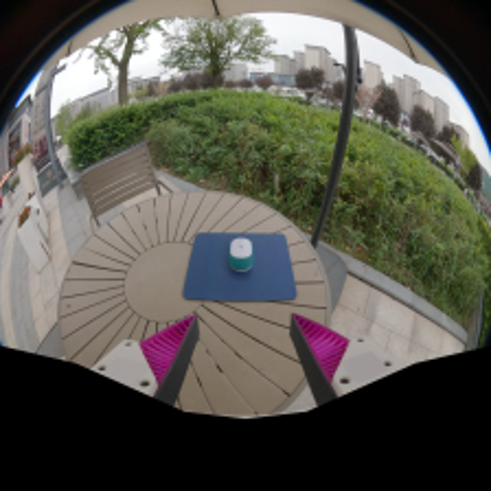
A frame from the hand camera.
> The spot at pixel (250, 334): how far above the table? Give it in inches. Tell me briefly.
Its height is 0.0 inches.
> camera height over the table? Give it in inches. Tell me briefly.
The camera is at 15.0 inches.
